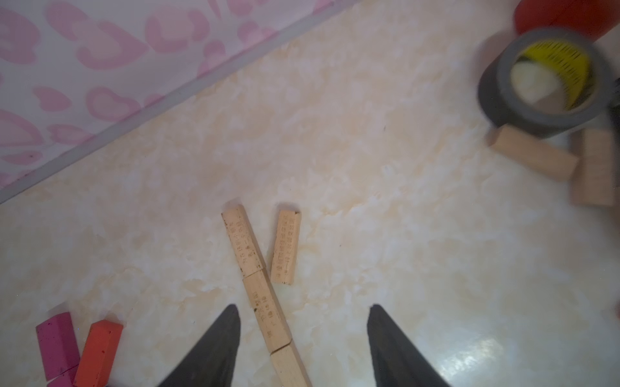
To line up with the magenta block at [56, 345], the gripper must shift left.
From the fingertips, the distance to the red block at [100, 352] comes to 0.295 m.
The up/down offset of the magenta block at [56, 345] from the tool axis, in the gripper frame, is 0.172 m down.
